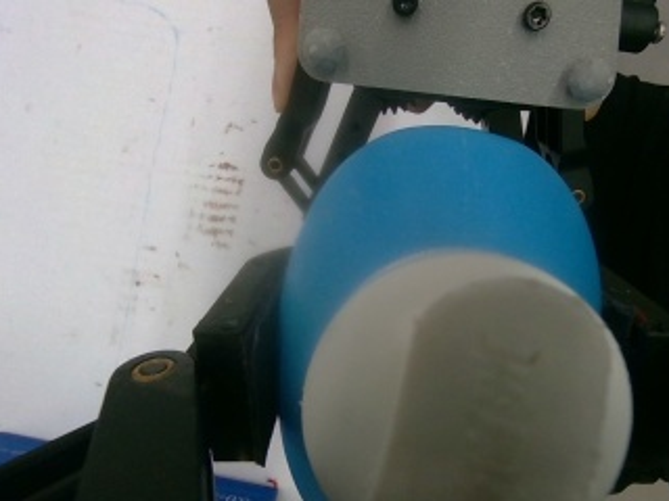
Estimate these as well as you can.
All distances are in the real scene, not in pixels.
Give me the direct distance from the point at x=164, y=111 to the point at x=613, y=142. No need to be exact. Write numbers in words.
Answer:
Four hundred thirty-two millimetres
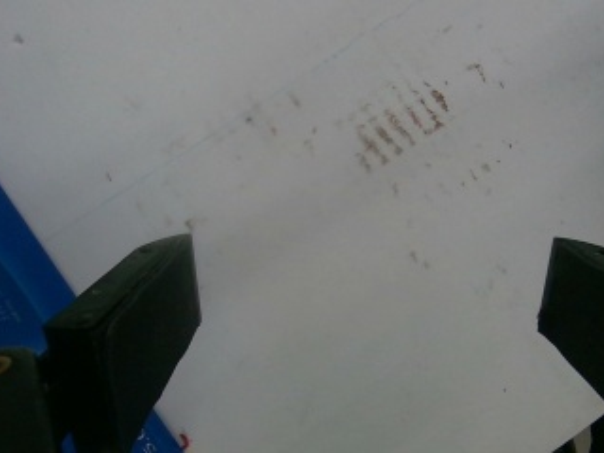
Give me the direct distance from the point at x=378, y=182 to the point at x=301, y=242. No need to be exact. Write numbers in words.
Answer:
Sixty-four millimetres
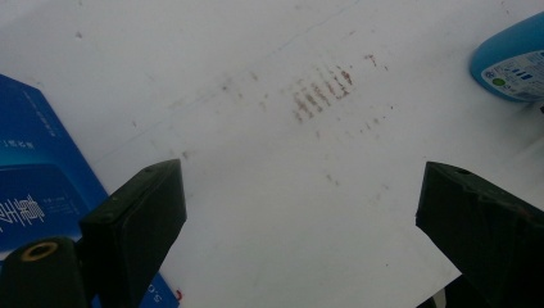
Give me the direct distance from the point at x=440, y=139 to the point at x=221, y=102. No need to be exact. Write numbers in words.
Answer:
Two hundred thirty-two millimetres
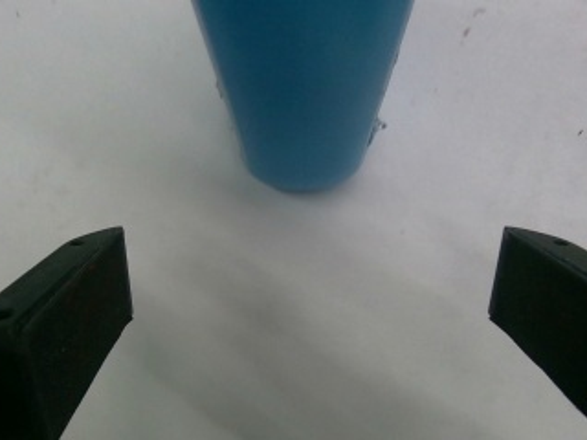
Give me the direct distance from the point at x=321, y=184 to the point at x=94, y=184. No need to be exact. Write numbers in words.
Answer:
Eighty-four millimetres
